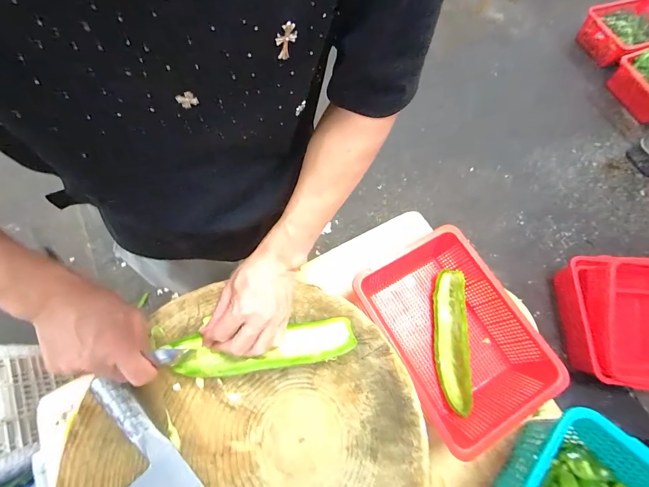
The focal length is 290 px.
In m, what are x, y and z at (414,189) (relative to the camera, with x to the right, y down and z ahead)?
(0.487, -0.290, 1.553)

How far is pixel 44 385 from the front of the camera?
1031mm

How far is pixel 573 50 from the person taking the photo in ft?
6.193

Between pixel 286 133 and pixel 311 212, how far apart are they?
0.090 metres

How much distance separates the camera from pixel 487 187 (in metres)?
1.613

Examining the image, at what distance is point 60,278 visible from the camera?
11.23 inches

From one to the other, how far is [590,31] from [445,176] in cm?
148.9

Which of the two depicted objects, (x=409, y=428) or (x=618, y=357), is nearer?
(x=409, y=428)

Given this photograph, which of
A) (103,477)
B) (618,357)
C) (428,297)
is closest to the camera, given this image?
(103,477)

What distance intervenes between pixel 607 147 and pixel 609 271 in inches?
40.42

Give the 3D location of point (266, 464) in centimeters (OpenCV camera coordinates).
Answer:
(-6.9, 26.3, 34.0)

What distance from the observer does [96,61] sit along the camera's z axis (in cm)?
18.1

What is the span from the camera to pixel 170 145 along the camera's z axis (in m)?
0.272

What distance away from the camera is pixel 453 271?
540 millimetres

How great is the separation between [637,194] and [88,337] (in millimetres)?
2216

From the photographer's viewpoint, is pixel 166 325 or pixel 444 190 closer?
pixel 166 325

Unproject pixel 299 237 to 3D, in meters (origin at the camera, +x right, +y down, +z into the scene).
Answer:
(-0.031, -0.007, 0.351)

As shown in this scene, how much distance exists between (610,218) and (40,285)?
7.002 feet

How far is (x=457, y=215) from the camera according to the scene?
4.838 ft

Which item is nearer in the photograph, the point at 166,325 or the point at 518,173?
the point at 166,325

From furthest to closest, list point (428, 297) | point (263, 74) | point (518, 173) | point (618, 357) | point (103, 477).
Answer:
point (518, 173) > point (618, 357) > point (428, 297) > point (103, 477) > point (263, 74)

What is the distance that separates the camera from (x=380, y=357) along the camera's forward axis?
376 mm

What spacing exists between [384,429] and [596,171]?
1.909 metres
